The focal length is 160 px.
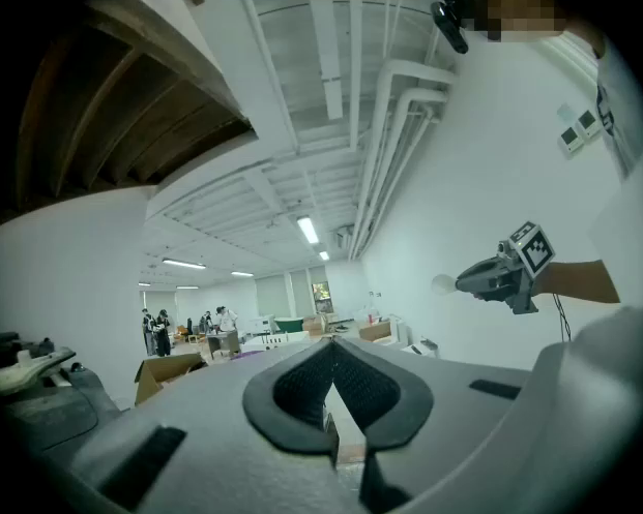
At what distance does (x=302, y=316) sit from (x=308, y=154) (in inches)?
202.43

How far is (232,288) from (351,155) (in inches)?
221.45

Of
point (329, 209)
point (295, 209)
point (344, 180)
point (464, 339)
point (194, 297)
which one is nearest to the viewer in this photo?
point (464, 339)

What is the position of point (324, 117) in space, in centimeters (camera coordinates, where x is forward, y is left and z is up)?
(100.8, -1.7, 111.4)

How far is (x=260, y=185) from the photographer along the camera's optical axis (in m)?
1.602

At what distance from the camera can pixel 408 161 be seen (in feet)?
4.877

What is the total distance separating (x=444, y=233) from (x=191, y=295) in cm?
714.1

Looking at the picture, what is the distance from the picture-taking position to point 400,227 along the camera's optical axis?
215.9 cm

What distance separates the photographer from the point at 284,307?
211.21 inches

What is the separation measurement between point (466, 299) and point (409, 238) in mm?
1107

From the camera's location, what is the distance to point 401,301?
2.551 meters

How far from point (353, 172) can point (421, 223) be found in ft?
3.498

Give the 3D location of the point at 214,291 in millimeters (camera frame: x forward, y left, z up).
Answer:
(5102, 3944, -1248)

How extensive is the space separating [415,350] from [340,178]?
2443 mm

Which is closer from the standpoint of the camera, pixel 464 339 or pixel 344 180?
pixel 464 339

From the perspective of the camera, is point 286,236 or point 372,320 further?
point 286,236

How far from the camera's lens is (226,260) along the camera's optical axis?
421.8cm

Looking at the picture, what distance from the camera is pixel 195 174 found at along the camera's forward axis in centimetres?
109.4

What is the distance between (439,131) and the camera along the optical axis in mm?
866

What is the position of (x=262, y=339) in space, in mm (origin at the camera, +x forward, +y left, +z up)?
(3149, 1330, -1851)

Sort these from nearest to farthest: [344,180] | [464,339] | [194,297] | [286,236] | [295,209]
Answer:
[464,339], [344,180], [295,209], [286,236], [194,297]

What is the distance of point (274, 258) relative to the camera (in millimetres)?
5103

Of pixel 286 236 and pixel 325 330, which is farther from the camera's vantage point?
pixel 325 330
